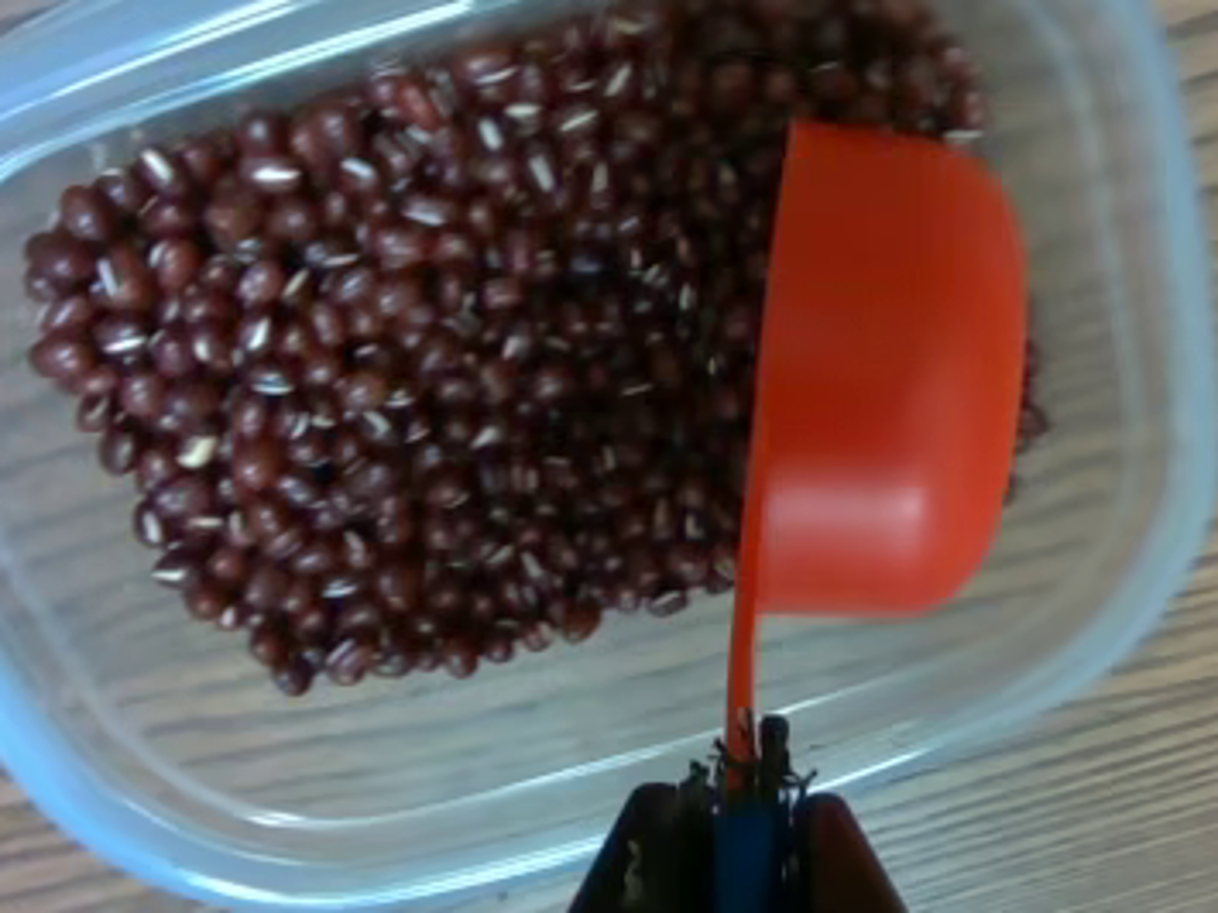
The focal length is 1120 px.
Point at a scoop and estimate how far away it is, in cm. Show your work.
Pixel: (893, 331)
Edges: (751, 438), (1007, 469)
Apparent size = √((1007 - 751)² + (469 - 438)²) = 258 px
Actual size ≈ 3.0 cm
Distance from the camera = focal length · actual size / apparent size = 1120 · 3.0 / 258 = 13.0 cm
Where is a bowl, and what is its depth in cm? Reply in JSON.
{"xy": [389, 791], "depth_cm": 23.2}
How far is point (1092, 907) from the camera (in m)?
0.268
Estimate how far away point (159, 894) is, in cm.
23.5
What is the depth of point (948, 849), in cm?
25.6
